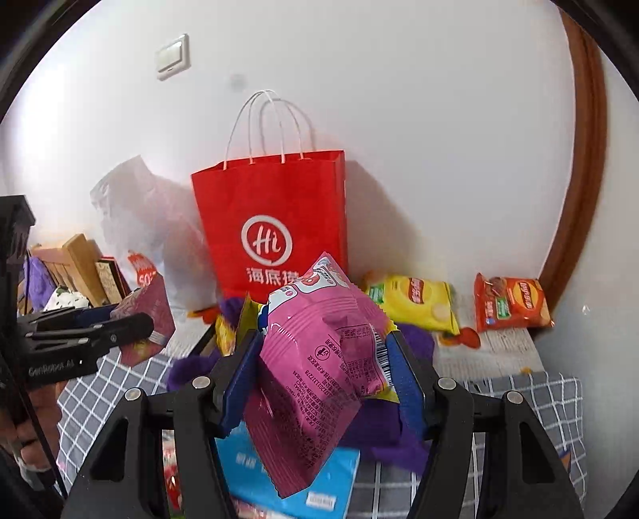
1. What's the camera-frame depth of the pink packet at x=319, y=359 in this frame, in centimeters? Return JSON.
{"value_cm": 9.2}
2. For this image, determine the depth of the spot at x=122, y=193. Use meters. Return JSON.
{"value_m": 0.288}
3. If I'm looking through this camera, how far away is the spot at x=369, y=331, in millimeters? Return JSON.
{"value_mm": 107}
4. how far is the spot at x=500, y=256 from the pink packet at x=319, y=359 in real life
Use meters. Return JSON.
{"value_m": 0.486}
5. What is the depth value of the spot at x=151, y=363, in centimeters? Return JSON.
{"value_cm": 33.0}
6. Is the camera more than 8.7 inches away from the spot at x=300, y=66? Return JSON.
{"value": true}
